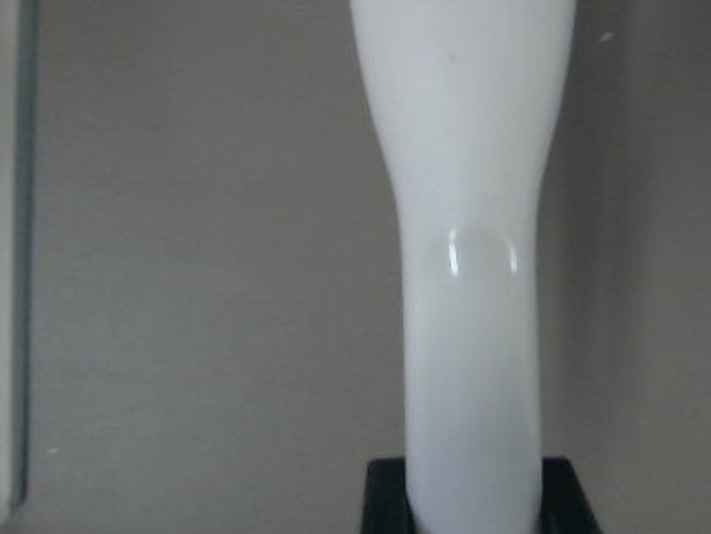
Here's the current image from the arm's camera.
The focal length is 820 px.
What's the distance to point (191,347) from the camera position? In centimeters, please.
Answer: 27.1
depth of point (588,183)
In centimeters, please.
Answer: 26.1
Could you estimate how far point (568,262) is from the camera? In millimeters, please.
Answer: 266
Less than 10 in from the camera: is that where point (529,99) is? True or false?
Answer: True
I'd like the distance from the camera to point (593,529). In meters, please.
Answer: 0.130
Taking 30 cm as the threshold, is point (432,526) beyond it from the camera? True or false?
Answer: False
